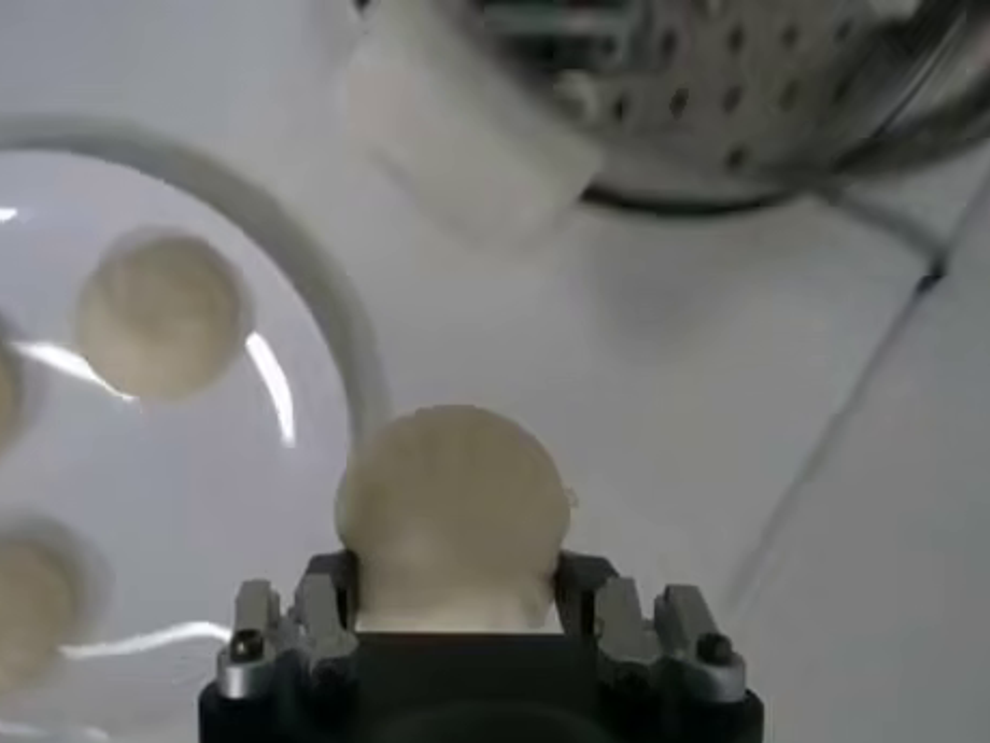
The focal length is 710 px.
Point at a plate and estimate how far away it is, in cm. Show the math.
Pixel: (184, 487)
Opposite edges: (38, 153), (38, 737)
Apparent size = 737 - 153 = 584 px
Physical size: about 36.0 cm
Depth = focal length * physical size / apparent size = 710 * 36.0 / 584 = 43.8 cm
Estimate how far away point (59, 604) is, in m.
0.434
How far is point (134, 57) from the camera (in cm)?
39.3
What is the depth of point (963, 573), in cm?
57.3
